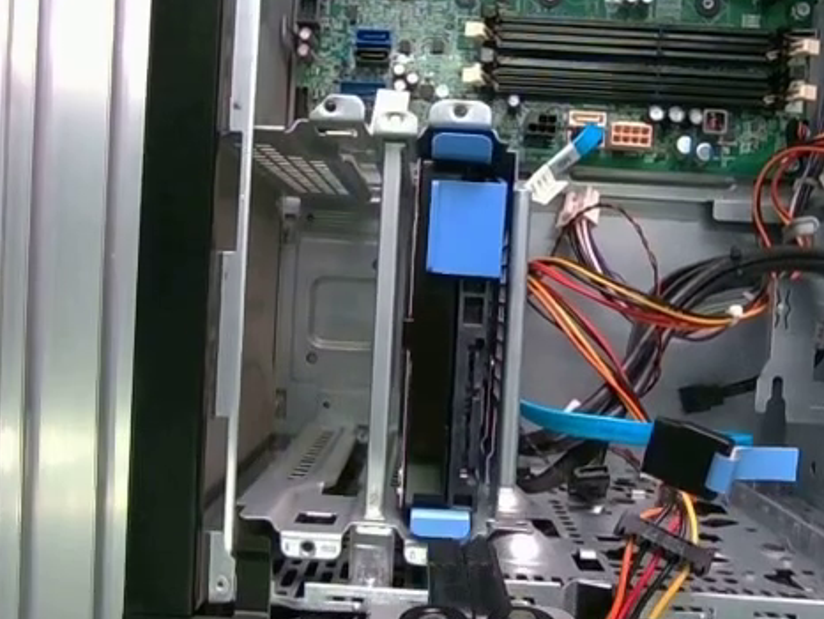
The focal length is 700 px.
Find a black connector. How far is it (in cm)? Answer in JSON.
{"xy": [674, 547], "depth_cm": 17.9}
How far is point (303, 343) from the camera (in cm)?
35.0
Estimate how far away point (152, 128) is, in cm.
17.9
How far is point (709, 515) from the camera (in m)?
0.294
